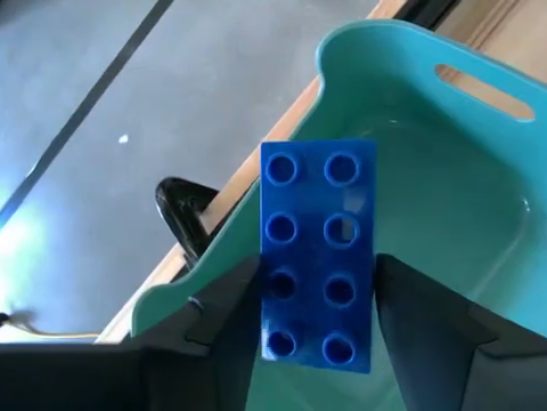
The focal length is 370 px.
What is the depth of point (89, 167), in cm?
147.8
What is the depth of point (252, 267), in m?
0.09
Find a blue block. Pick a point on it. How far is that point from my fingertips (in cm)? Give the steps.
Where the fingertips would meet: pixel (323, 273), depth ~ 11.0 cm
Blue block: pixel (318, 172), depth ~ 9.9 cm
Ahead = object depth - fingertip depth = 9.9 - 11.0 = -1.1 cm
Right of the fingertips ~ -0.2 cm
Down from the fingertips ~ -2.9 cm
Distance = sqrt(ahead**2 + right**2 + down**2) = sqrt((-1.1)**2 + (-0.2)**2 + (-2.9)**2) = 3.1 cm
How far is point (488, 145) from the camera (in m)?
0.20
